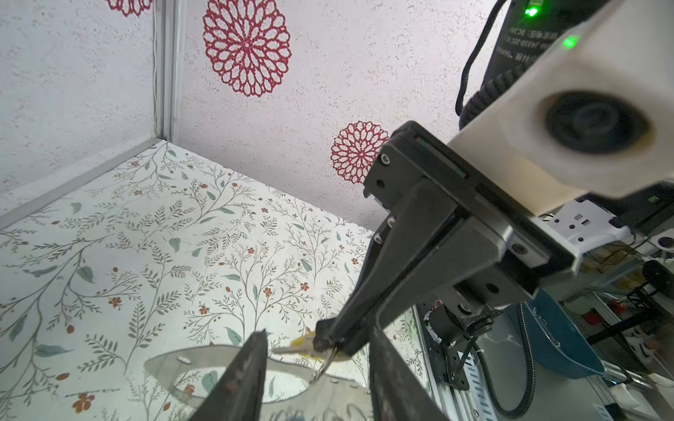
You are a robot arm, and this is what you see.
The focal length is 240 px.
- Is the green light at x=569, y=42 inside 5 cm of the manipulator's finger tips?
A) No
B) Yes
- A) No
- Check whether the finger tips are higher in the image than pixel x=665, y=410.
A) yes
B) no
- A) yes
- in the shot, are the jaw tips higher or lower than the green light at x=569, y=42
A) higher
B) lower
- B) lower
